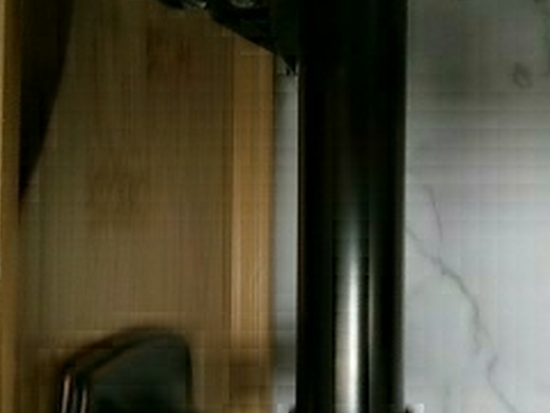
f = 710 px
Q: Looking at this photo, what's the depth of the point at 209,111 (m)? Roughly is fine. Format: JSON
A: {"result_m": 0.19}
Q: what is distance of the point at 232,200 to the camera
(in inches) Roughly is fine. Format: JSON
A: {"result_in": 8}
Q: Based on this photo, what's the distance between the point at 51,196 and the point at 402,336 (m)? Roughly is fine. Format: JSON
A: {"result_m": 0.07}
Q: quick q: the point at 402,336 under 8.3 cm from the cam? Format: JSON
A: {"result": false}
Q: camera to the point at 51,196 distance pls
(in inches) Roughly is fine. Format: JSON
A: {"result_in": 5}
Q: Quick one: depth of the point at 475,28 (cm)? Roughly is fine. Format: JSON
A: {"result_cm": 21}
